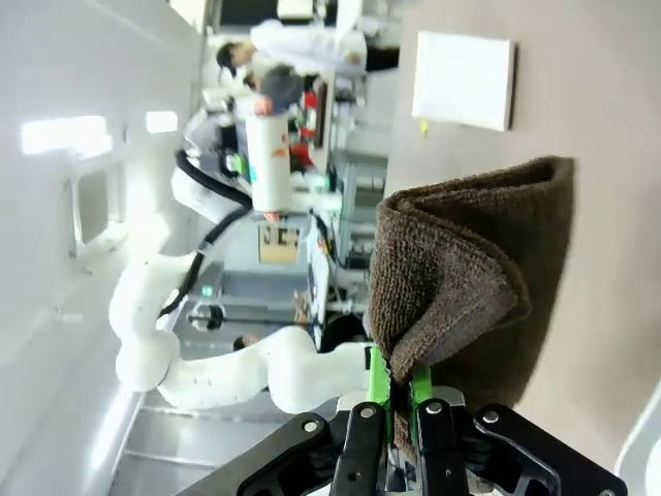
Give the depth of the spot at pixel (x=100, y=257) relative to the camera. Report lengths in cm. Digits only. 264.6
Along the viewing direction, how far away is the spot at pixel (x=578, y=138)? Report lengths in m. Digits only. 0.260
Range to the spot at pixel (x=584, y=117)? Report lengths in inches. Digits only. 9.8
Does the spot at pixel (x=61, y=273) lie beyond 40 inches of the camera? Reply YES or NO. YES
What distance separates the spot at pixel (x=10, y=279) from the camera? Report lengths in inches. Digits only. 60.6
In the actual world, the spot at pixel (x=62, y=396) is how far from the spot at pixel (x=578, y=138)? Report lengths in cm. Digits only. 284.5
